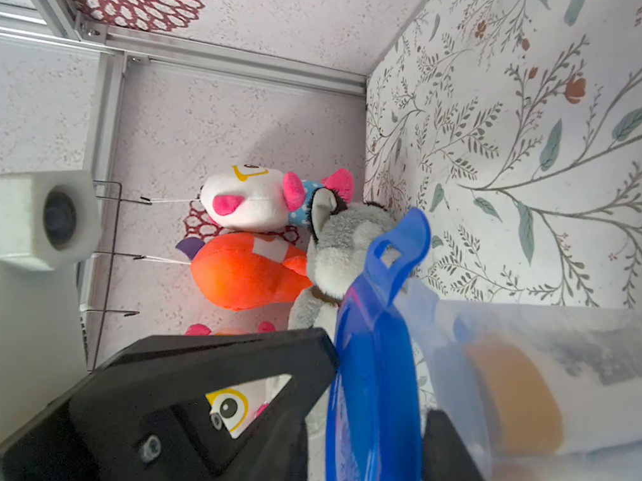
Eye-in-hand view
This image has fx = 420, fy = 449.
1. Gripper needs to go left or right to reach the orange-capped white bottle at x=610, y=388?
Right
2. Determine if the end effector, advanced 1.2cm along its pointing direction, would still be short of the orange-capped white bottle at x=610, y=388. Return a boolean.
True
